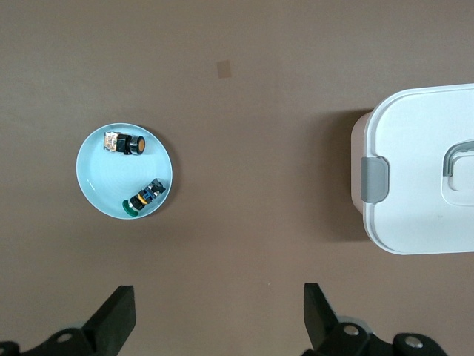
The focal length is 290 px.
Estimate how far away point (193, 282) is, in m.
0.602
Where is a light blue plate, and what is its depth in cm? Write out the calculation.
Location: (111, 177)
Edges: (76, 171), (172, 171)
Apparent size = 172 - 76 = 96 px
Actual size ~ 18.5 cm
Depth = focal length * actual size / apparent size = 290 * 18.5 / 96 = 55.9 cm
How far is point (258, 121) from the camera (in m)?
0.539
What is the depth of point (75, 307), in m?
0.619
